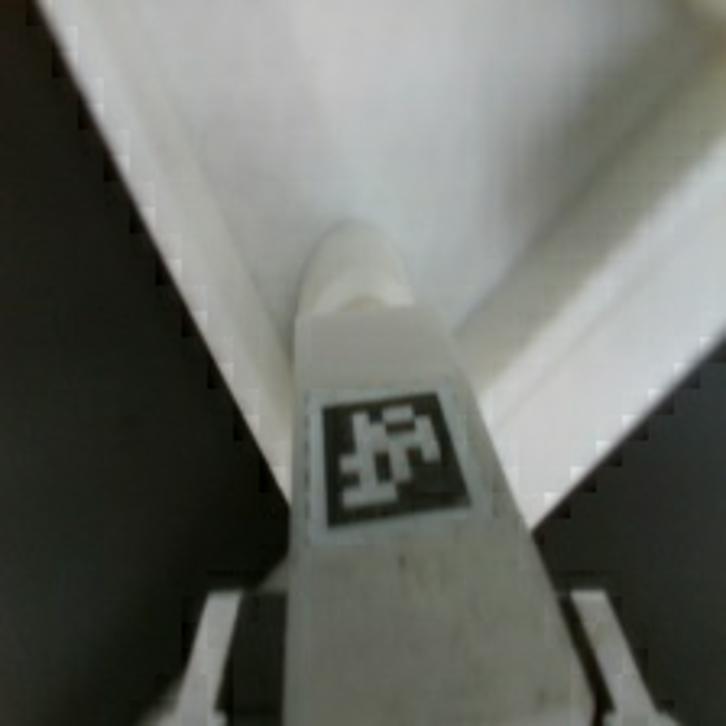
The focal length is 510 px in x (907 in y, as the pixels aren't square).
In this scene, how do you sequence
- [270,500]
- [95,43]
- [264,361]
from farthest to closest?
1. [270,500]
2. [264,361]
3. [95,43]

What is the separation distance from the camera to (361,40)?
0.435 ft

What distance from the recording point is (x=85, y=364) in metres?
0.145

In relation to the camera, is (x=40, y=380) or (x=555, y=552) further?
(x=555, y=552)

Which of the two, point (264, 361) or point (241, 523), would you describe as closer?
point (264, 361)

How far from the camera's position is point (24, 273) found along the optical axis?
138mm

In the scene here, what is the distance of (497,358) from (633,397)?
0.115ft

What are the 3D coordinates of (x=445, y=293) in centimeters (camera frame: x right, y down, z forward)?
(2.3, -1.1, 15.0)

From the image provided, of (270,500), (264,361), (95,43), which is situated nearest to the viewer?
(95,43)

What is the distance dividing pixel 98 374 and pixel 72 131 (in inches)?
1.50

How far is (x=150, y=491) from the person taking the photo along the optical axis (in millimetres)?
155

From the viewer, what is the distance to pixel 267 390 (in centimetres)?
12.3

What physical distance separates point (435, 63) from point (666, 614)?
0.139 metres

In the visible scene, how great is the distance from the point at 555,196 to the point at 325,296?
0.231 ft

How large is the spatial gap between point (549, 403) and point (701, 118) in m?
0.055

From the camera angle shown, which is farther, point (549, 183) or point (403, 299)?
point (549, 183)

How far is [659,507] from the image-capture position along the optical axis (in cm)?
17.4

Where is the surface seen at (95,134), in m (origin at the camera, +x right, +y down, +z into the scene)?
(-0.070, -0.032, 0.132)

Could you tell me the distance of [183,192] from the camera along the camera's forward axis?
11.7cm

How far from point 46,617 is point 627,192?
0.184 metres

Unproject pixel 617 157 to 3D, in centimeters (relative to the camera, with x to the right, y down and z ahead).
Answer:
(7.0, -3.2, 14.4)

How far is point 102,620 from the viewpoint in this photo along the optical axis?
0.163m

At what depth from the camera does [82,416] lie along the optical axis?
14.8 cm
